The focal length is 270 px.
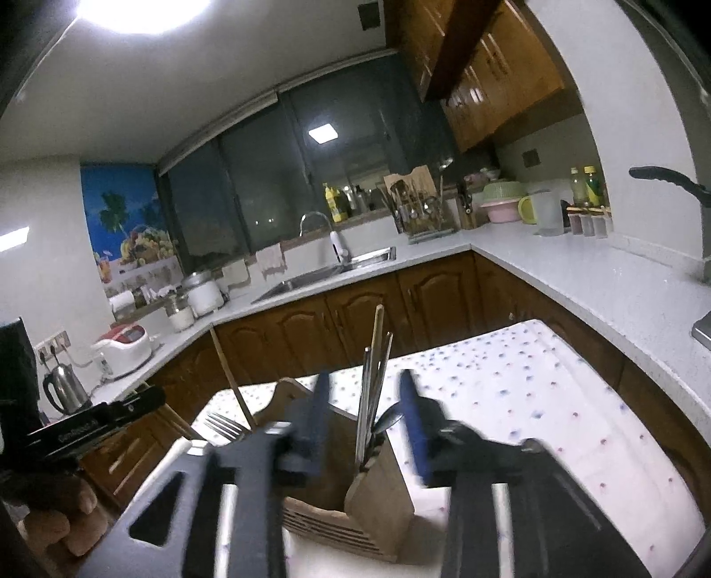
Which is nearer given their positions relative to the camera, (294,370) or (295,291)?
(295,291)

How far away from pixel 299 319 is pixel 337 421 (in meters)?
1.168

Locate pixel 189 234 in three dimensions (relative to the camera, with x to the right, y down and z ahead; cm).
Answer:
(-150.7, -61.8, 200.0)

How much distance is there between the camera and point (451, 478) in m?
0.066

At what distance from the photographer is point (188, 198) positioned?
1.902 m

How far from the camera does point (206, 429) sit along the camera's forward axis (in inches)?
18.61

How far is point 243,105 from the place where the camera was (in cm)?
156.5

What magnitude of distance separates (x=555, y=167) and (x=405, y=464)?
137.0 centimetres

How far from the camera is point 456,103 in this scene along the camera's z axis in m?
1.174

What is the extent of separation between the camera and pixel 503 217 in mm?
1297

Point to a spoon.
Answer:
[391, 420]

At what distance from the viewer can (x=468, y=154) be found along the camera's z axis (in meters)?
1.554

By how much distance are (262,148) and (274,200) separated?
1.449 ft

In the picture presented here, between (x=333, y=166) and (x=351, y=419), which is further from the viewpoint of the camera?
(x=333, y=166)

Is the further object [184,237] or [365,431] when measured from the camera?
[184,237]

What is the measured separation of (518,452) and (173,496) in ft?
0.353

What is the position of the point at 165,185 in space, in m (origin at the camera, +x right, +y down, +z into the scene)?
(-1.791, -1.089, 1.841)

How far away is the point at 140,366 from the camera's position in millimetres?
963
